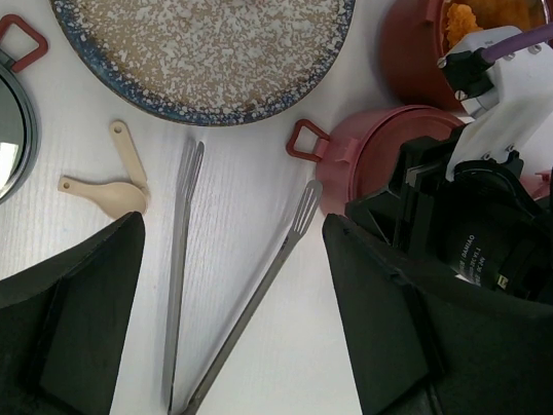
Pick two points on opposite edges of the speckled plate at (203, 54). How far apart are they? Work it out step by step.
True size ~ 25.3 cm
Edge pixels: (61, 23), (348, 23)
Size in pixels = 348 - 61 = 287 px
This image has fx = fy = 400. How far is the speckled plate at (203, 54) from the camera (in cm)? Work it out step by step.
Distance = focal length * true size / size in pixels = 400 * 25.3 / 287 = 35.3 cm
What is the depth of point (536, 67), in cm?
19.0
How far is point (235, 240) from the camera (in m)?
0.39
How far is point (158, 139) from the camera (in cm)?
35.8
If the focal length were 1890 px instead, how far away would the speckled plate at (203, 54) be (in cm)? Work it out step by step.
Distance = focal length * true size / size in pixels = 1890 * 25.3 / 287 = 166.6 cm
